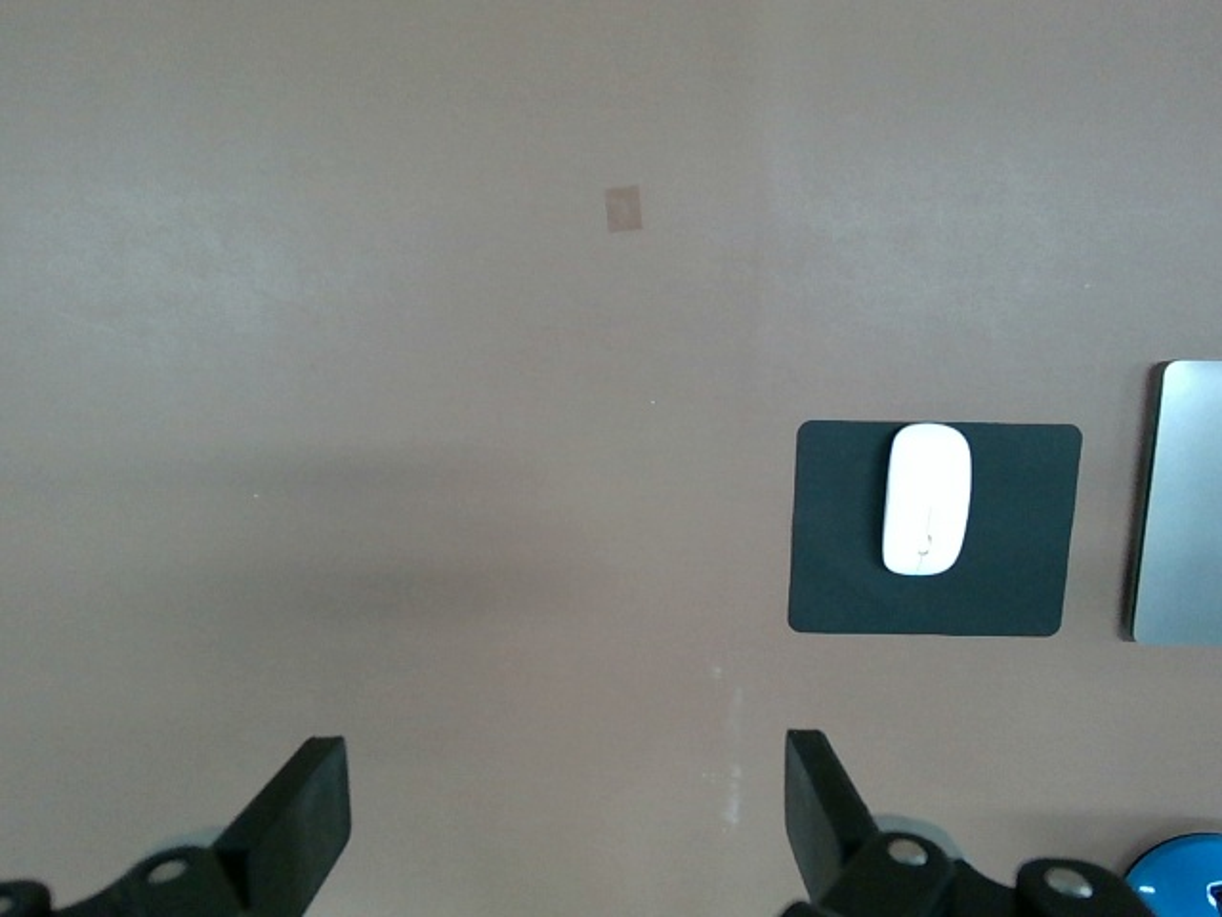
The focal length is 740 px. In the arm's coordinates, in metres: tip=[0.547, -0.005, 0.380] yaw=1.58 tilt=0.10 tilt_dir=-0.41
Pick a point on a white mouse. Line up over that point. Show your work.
White mouse: at (930, 453)
Going straight down, the gripper lands at: (623, 457)
Offset right in the picture ~ 0.221 m
Offset up in the picture ~ 0.001 m
Picture right, in the arm's axes = (cos(yaw), sin(yaw)) = (cos(1.58), sin(1.58)) = (-0.009, 1.000)
Picture up, in the arm's axes = (-sin(yaw), cos(yaw)) = (-1.000, -0.009)
Move = offset right * picture right + offset up * picture up = 0.221 * (-0.009, 1.000) + 0.001 * (-1.000, -0.009) = (-0.003, 0.221) m
Target = tip + move = (0.547, -0.005) + (-0.003, 0.221) = (0.544, 0.216) m
Distance to move = sqrt((-0.003)**2 + 0.221**2) = 0.221 m
Already lined up (within 0.02 m)? 0.221 >= 0.02, so no
